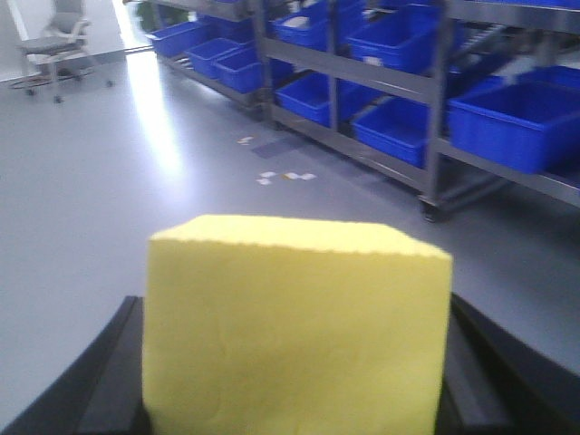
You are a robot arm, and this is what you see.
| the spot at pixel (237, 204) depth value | 7.0 feet |
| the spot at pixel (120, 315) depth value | 0.4 feet |
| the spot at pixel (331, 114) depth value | 7.7 feet |
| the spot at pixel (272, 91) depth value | 8.9 feet |
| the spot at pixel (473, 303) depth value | 4.9 feet |
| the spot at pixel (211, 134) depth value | 9.6 feet |
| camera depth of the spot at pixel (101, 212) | 7.1 feet |
